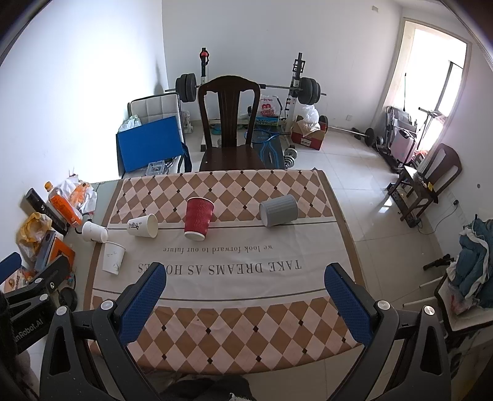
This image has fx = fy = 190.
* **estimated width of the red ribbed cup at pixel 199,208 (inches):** 2.9
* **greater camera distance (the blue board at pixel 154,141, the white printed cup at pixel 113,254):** blue board
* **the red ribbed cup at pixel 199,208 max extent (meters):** 0.127
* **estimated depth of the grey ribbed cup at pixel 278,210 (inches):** 21.7
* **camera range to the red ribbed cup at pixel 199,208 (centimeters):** 54.1
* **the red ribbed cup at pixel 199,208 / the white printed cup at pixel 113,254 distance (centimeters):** 30.2
